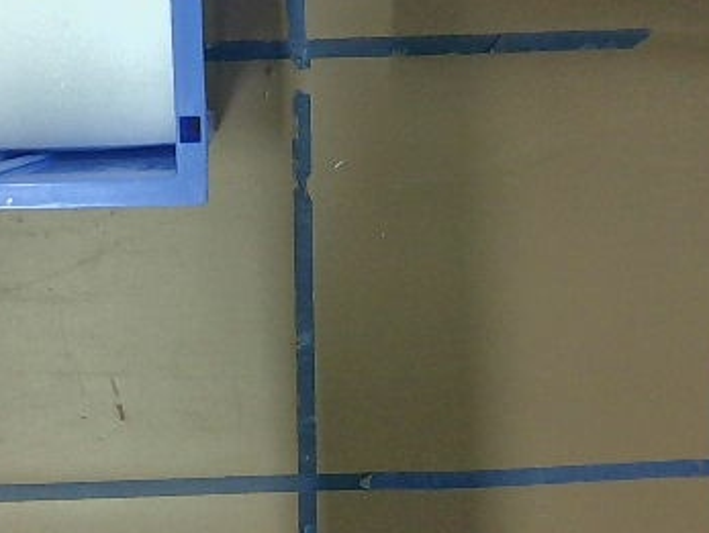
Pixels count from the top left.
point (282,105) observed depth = 49.7 cm
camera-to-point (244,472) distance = 53.1 cm
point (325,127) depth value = 50.2 cm
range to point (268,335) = 51.8 cm
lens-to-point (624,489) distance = 55.7 cm
